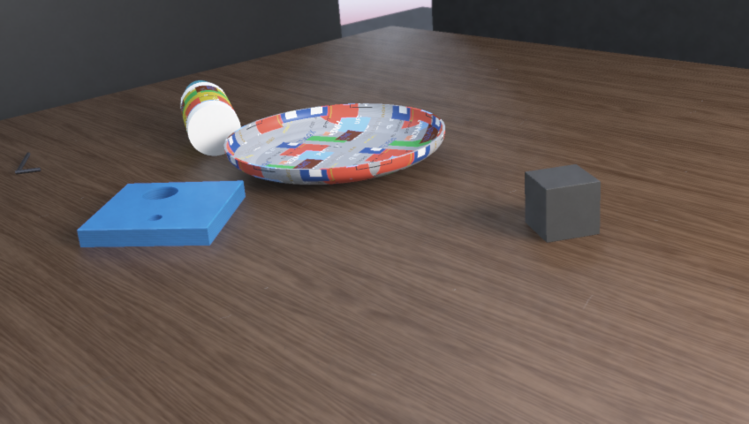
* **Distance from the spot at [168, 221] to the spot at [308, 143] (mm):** 190
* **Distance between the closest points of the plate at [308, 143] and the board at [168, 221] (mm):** 9
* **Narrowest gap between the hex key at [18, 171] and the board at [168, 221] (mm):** 126
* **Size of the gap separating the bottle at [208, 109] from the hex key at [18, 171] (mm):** 122
